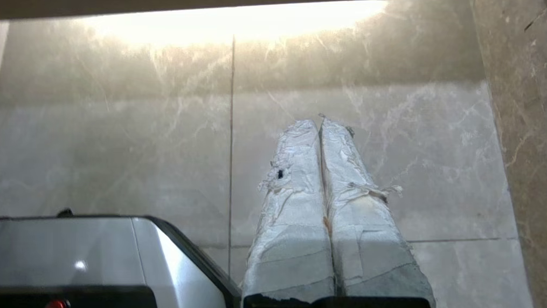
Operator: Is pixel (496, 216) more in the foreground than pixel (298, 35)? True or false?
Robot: true
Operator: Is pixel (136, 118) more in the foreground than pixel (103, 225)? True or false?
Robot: false
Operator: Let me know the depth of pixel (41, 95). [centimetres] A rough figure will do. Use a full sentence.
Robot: From where the picture was taken, pixel (41, 95) is about 76 cm away.
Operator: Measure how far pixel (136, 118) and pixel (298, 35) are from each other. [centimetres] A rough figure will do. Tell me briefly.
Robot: The Euclidean distance from pixel (136, 118) to pixel (298, 35) measures 38 cm.
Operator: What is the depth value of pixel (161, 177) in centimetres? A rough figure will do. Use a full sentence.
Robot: The distance from the camera to pixel (161, 177) comes out to 68 cm.
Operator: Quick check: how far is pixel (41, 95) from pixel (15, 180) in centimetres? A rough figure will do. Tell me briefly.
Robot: Between pixel (41, 95) and pixel (15, 180), the distance is 19 cm.
